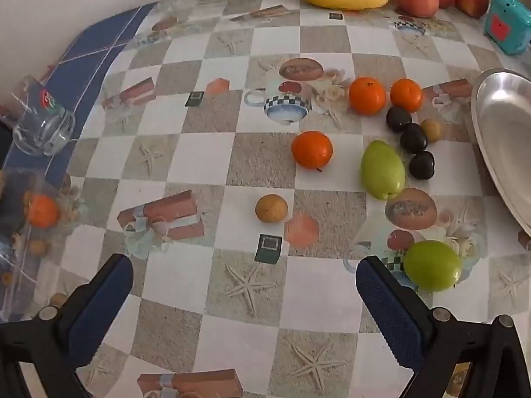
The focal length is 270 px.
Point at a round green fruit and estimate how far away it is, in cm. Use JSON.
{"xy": [433, 266], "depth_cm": 15.5}
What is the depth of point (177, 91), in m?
0.33
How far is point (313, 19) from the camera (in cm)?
33.6
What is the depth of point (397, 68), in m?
0.27
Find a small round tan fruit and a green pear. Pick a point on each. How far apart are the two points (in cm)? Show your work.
Small round tan fruit: at (270, 209), depth ≈ 21.5 cm
Green pear: at (382, 171), depth ≈ 19.6 cm
Gap in the image plane ≈ 9.5 cm
Depth gap = 21.5 - 19.6 = 1.9 cm
Total distance = √(gap in the image plane² + depth gap²) = √(9.5² + 1.9²) = 9.7 cm
